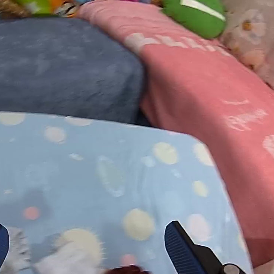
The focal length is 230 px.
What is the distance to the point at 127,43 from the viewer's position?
71.5 centimetres

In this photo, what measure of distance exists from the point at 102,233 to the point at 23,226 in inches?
3.98

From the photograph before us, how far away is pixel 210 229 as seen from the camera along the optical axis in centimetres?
34.4

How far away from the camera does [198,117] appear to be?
0.58 meters

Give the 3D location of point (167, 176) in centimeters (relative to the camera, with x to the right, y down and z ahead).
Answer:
(5.4, 6.5, 38.7)

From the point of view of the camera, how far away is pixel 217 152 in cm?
54.4

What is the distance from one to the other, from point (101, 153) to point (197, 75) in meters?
0.42

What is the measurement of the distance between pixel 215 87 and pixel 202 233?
17.13 inches

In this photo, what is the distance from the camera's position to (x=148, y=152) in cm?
40.9

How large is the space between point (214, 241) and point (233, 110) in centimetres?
36.0

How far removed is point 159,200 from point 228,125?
0.954 feet

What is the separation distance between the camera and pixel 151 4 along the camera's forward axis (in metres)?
1.02

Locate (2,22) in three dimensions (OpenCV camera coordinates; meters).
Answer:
(-0.437, -0.420, 0.627)

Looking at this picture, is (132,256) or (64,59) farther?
(64,59)

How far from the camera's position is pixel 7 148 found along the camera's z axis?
11.90 inches

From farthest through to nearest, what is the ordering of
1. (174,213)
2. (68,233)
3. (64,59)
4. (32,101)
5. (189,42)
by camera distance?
(189,42) > (64,59) > (32,101) > (174,213) > (68,233)

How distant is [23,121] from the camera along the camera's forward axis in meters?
0.35

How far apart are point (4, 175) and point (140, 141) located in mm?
243

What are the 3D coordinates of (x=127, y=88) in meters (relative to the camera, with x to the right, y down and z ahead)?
(-0.027, -0.150, 0.707)

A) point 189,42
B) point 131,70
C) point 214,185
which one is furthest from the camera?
point 189,42

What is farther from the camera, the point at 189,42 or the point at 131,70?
the point at 189,42

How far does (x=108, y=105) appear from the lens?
699 millimetres

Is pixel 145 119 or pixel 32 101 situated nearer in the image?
pixel 32 101
